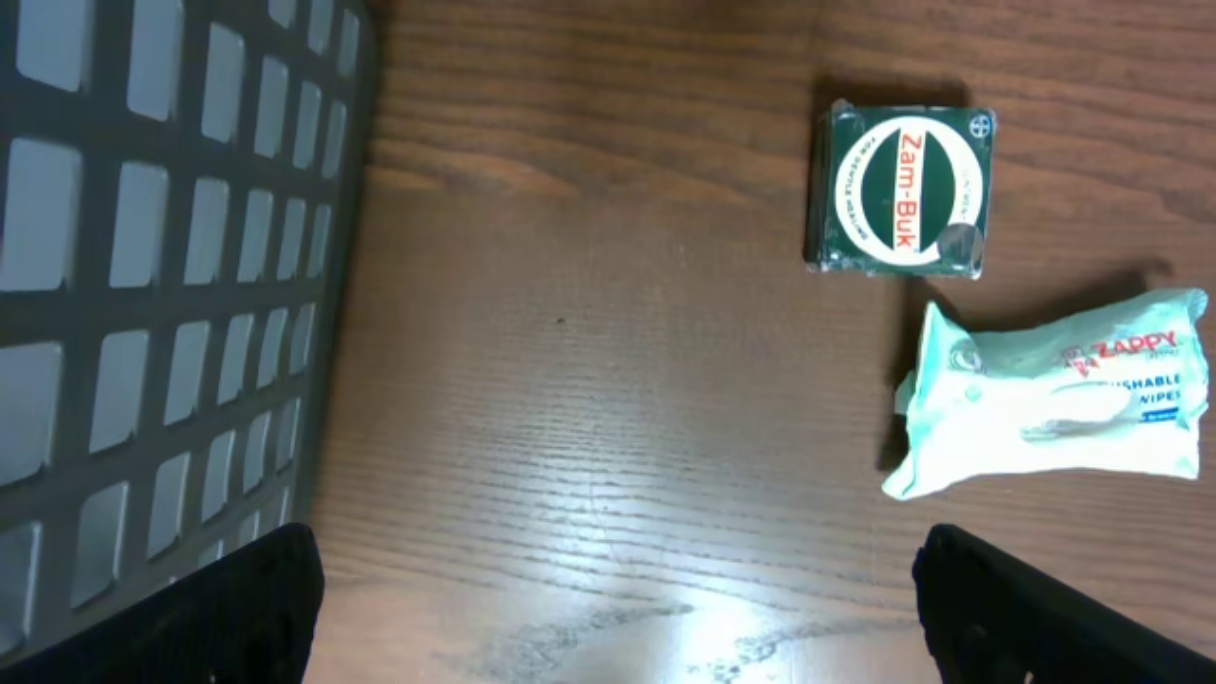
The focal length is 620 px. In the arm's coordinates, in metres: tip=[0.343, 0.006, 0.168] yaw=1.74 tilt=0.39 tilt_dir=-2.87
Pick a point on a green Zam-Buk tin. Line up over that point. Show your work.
Green Zam-Buk tin: pixel (905, 187)
Spot straight below the gripper: (629, 392)
Error right in the image ≈ 0.105 m
Error up in the image ≈ 0.085 m
Image right, in the arm's axes = (cos(yaw), sin(yaw)) = (cos(1.74), sin(1.74)) = (-0.168, 0.986)
Image up, in the arm's axes = (-sin(yaw), cos(yaw)) = (-0.986, -0.168)
Move = error right × image right + error up × image up = 0.105 × (-0.168, 0.986) + 0.085 × (-0.986, -0.168) = (-0.101, 0.089) m
Target = tip + move = (0.343, 0.006) + (-0.101, 0.089) = (0.242, 0.095) m
Length of the move = √((-0.101)² + 0.089²) = 0.135 m
Lined up before moving (within 0.02 m)? 0.135 ≥ 0.02, so no
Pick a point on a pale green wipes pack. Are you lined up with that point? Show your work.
Pale green wipes pack: pixel (1055, 388)
Spot straight below the gripper: (629, 392)
Error right in the image ≈ 0.157 m
Error up in the image ≈ 0.010 m
Image right, in the arm's axes = (cos(yaw), sin(yaw)) = (cos(1.74), sin(1.74)) = (-0.168, 0.986)
Image up, in the arm's axes = (-sin(yaw), cos(yaw)) = (-0.986, -0.168)
Move = error right × image right + error up × image up = 0.157 × (-0.168, 0.986) + 0.010 × (-0.986, -0.168) = (-0.036, 0.153) m
Target = tip + move = (0.343, 0.006) + (-0.036, 0.153) = (0.307, 0.159) m
Length of the move = √((-0.036)² + 0.153²) = 0.157 m
Lined up (within 0.02 m)? 0.157 ≥ 0.02, so no
